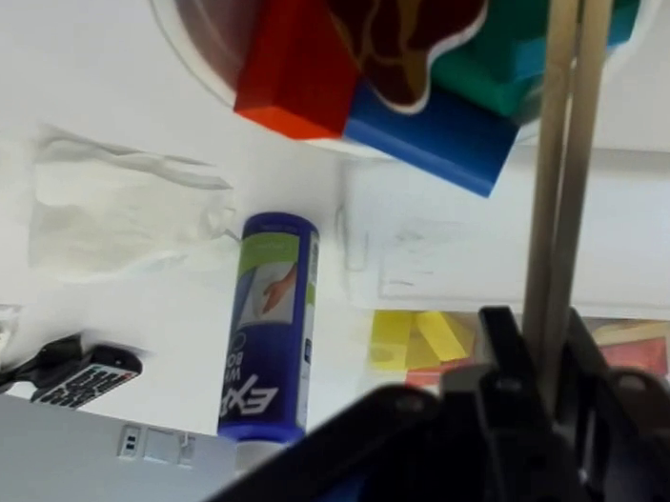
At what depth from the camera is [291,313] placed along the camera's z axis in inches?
16.16

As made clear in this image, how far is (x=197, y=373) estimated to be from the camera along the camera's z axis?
770mm

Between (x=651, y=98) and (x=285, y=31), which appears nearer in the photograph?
(x=285, y=31)

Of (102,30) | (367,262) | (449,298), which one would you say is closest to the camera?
(102,30)

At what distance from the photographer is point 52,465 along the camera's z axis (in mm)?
2643

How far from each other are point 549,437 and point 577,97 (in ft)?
0.21

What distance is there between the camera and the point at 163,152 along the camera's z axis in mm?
384

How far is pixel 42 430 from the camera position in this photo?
2647mm

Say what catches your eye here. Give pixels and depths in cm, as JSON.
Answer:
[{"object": "chopsticks", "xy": [567, 141], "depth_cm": 13.1}]

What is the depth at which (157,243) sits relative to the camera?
0.43 meters

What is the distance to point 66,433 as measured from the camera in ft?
8.91

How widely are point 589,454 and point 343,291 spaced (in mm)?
409

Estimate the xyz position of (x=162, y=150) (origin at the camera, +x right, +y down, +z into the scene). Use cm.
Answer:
(-9.0, -5.3, 38.2)

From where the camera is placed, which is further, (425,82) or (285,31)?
(285,31)

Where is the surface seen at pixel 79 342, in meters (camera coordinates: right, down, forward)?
(-0.240, 0.088, 0.686)

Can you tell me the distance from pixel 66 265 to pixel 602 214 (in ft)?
1.06

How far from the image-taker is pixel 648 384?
0.404ft

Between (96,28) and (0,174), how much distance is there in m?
0.15
